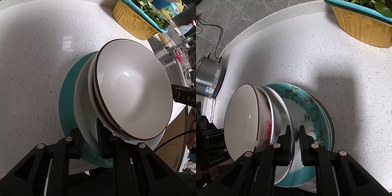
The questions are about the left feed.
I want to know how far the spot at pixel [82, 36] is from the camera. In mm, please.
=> Estimated at 204 millimetres.
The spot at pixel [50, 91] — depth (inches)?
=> The spot at pixel [50, 91] sits about 5.9 inches away.
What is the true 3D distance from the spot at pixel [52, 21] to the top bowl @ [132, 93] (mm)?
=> It's about 282 millimetres.
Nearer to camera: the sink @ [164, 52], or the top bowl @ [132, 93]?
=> The top bowl is the nearer one.
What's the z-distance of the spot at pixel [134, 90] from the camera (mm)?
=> Approximately 182 millimetres.
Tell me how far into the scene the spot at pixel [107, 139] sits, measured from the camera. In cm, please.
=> I'd say 8.0 centimetres.
